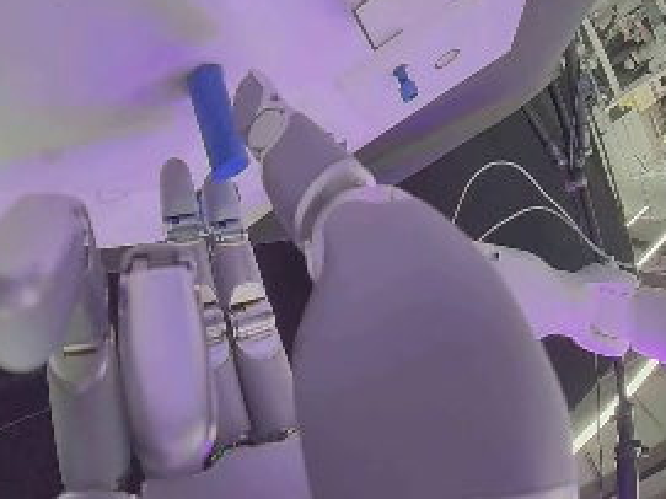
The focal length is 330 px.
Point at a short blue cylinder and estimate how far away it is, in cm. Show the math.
Position in the image: (207, 84)
Opposite edges: (203, 68), (232, 174)
Apparent size = √((232 - 203)² + (174 - 68)²) = 110 px
True size ≈ 4.1 cm
Distance from the camera = focal length · true size / apparent size = 330 · 4.1 / 110 = 12.3 cm
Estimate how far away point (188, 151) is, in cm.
19.7
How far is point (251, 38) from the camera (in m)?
0.14
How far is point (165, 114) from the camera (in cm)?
15.5
